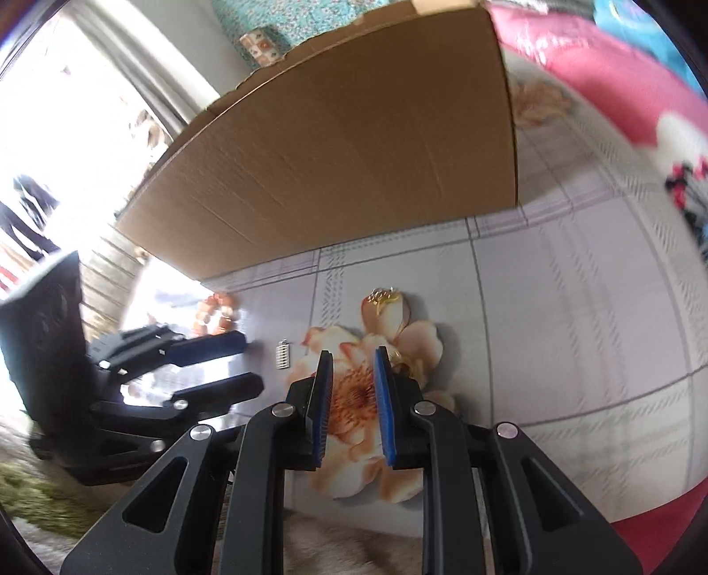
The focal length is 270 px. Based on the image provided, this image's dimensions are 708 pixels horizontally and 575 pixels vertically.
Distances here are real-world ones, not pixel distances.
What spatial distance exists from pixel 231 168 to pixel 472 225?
5.29 inches

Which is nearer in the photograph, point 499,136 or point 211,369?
point 499,136

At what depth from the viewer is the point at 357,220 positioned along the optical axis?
0.157 meters

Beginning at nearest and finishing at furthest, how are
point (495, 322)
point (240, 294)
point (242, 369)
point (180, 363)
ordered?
point (495, 322)
point (180, 363)
point (242, 369)
point (240, 294)

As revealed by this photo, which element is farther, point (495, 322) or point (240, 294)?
point (240, 294)

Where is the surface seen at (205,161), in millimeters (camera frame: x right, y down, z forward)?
(-74, -67, 114)

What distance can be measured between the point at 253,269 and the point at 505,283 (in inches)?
7.34

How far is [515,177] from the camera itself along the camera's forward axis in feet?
0.361

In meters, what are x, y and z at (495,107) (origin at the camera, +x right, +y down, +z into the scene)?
(0.059, -0.075, 0.079)

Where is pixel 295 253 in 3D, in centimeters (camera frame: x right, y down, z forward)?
(-4.0, -2.9, 19.5)

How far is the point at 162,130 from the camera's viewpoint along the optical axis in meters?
1.279

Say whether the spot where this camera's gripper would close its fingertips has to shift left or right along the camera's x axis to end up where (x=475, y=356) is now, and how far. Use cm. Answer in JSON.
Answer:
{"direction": "right", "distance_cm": 5.6}

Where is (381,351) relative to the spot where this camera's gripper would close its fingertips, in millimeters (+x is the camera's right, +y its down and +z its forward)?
(13, -11, -12)

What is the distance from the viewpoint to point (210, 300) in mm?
222

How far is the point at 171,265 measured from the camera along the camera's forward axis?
22.5 centimetres

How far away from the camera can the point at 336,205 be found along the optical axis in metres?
0.146

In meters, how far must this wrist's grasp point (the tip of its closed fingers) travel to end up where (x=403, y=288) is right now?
0.051

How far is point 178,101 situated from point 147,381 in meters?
1.891

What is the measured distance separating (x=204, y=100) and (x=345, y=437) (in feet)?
6.601

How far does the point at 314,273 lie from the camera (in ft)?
0.599

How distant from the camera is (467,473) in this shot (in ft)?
0.162

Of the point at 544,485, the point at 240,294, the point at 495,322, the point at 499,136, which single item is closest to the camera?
the point at 544,485

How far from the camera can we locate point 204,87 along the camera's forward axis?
3.883 ft

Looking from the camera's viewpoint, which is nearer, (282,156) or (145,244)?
(282,156)

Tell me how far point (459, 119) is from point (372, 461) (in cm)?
15.7

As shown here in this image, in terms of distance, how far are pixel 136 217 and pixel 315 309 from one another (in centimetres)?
15.7

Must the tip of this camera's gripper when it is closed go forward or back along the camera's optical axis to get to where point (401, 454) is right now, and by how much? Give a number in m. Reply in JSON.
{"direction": "back", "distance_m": 0.064}
